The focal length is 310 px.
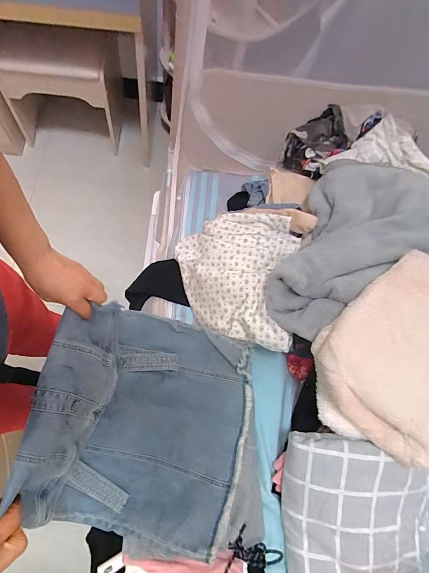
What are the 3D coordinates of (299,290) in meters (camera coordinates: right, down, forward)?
(0.154, 0.016, 0.622)

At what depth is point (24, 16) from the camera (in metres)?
0.92

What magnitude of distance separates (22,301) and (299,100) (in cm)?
74.3

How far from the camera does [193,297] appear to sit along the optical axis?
0.74m

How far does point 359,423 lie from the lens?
1.814 feet

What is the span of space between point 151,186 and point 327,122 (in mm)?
901

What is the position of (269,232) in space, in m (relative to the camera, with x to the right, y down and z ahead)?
(0.110, -0.110, 0.715)

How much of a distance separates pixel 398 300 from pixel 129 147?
4.200 ft

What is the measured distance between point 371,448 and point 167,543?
0.40m

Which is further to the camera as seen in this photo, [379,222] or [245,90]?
[245,90]

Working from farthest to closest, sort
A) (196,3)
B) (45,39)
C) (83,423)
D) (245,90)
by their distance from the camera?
1. (45,39)
2. (245,90)
3. (196,3)
4. (83,423)

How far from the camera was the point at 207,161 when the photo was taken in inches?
35.30

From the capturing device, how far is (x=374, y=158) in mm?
789

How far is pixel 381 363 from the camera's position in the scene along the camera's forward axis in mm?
536

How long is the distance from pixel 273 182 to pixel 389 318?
44.9 cm

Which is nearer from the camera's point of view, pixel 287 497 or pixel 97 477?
pixel 97 477

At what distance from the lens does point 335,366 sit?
52.2 cm

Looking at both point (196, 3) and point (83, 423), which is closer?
point (83, 423)

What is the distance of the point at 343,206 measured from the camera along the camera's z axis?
72.4 centimetres

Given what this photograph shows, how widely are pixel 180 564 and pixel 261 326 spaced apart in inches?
18.03

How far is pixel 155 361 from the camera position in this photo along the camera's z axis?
0.64 m

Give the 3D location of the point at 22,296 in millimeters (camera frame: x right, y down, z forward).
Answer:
(-368, 23, 545)

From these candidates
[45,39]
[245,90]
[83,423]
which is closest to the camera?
[83,423]
